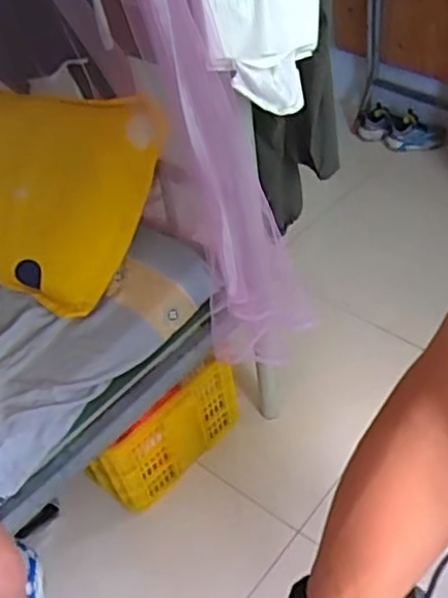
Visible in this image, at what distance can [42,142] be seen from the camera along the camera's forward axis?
1301 mm

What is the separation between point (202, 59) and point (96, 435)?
62.7 cm

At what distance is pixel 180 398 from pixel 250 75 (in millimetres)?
702

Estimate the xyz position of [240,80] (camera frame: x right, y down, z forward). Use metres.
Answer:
(0.028, -0.295, 0.895)

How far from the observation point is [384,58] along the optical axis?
2064mm

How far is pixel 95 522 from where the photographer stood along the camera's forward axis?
4.943 ft

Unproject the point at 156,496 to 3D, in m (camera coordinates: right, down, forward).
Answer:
(-0.138, 0.436, 1.481)

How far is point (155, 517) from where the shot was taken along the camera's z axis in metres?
1.547

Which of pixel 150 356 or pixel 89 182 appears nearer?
pixel 150 356

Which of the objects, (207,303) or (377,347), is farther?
(377,347)

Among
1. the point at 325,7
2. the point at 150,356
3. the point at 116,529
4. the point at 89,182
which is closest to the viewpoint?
the point at 325,7

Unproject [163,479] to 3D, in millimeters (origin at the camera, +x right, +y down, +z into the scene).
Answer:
(-121, 395, 1470)

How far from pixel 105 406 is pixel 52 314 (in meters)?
0.186

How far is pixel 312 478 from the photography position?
5.268 ft

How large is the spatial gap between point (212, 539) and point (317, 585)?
46.33 inches

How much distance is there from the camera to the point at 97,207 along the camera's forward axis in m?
1.337

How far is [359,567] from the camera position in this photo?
40.7 centimetres

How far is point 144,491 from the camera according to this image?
143.9 centimetres

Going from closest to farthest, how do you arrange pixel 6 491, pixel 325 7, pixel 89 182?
pixel 325 7, pixel 6 491, pixel 89 182

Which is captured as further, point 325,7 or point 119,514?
point 119,514

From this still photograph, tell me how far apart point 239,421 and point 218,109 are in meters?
0.847

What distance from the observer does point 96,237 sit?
1.370m

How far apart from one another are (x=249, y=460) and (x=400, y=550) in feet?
3.986
